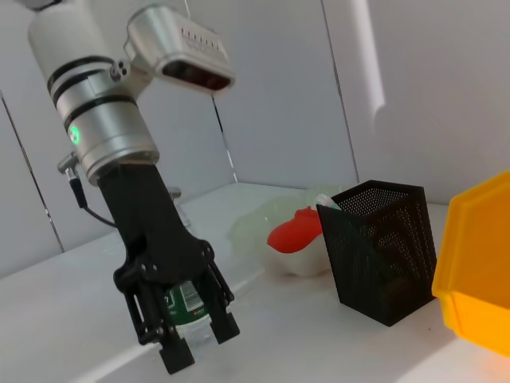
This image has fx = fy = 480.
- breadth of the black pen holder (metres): 0.10
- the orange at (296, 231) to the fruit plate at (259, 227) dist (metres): 0.11
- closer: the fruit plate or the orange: orange
